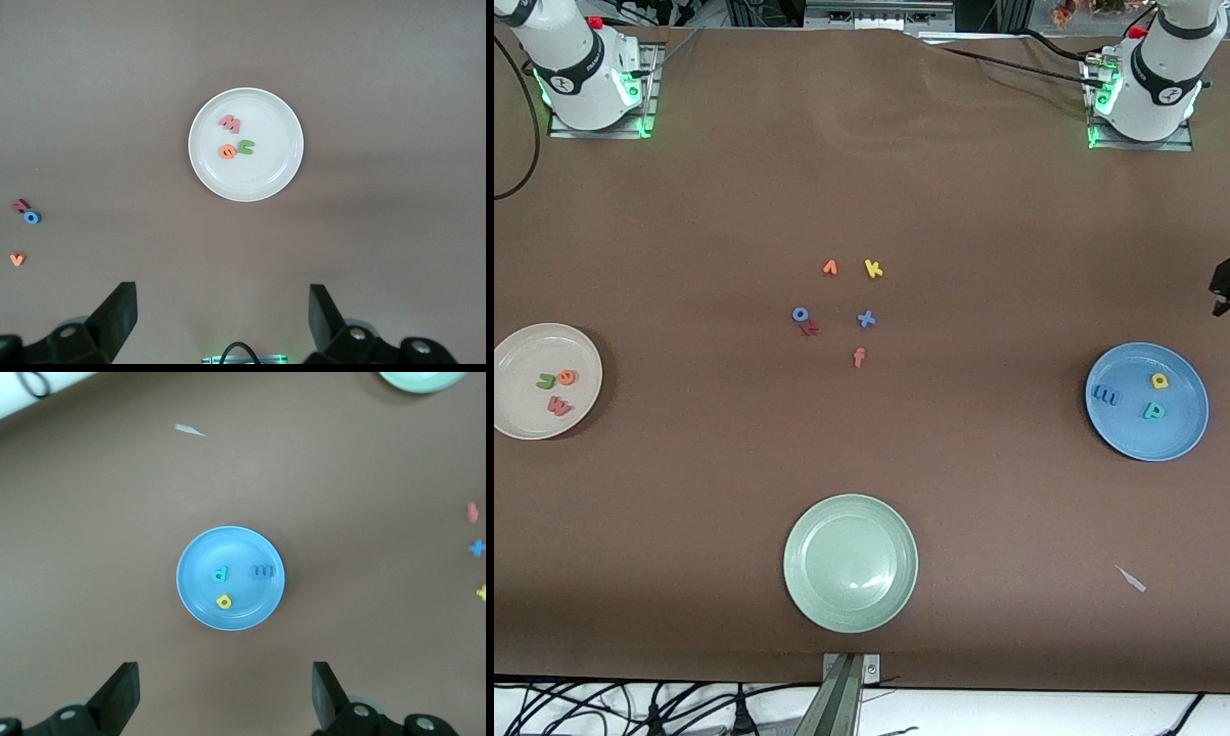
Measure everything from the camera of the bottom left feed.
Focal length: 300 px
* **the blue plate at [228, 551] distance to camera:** 55 centimetres
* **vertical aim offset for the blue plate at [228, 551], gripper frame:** up by 4 centimetres
